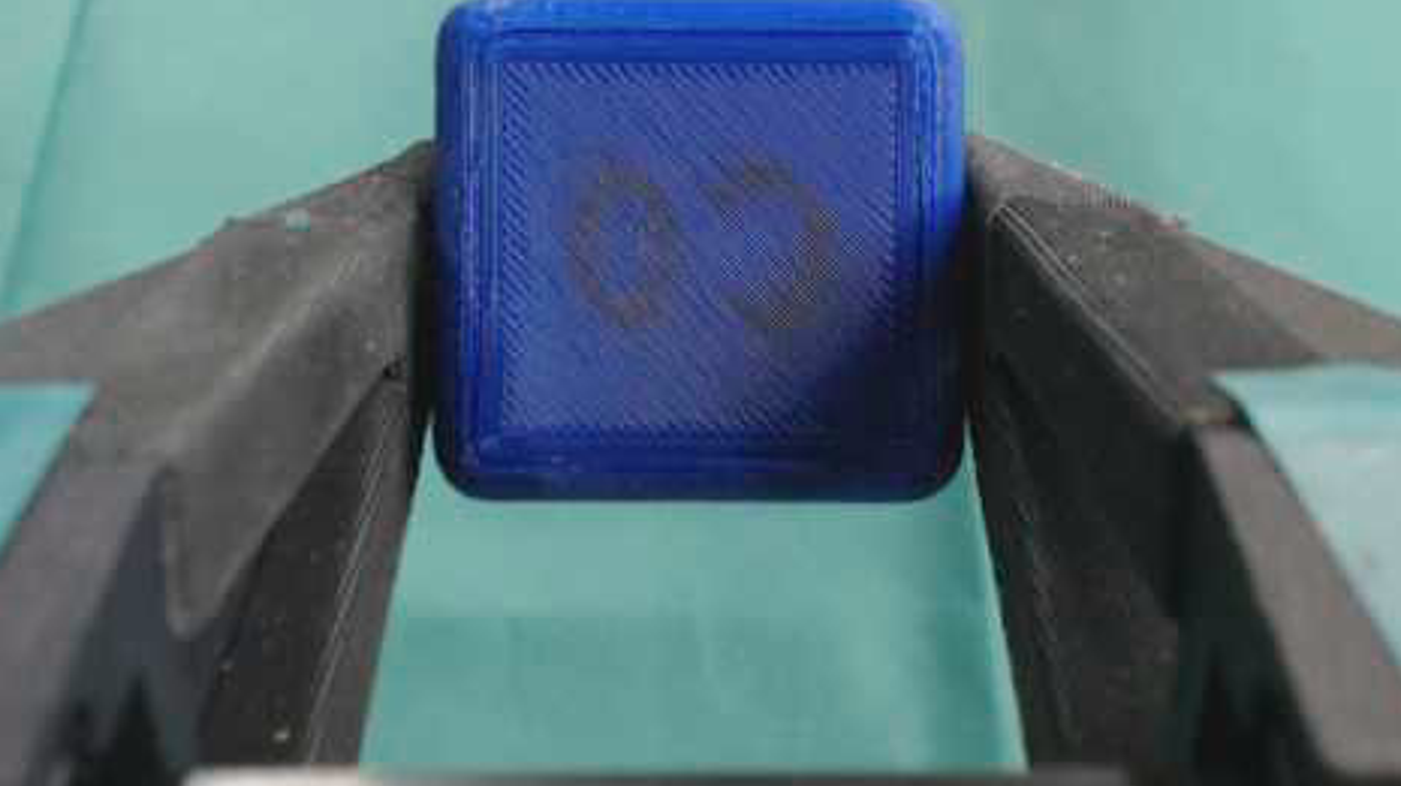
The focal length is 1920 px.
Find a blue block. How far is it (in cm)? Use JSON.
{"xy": [700, 194], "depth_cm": 15.1}
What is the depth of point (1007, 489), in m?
0.147
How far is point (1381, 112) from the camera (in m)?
0.524
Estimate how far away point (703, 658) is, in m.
0.422
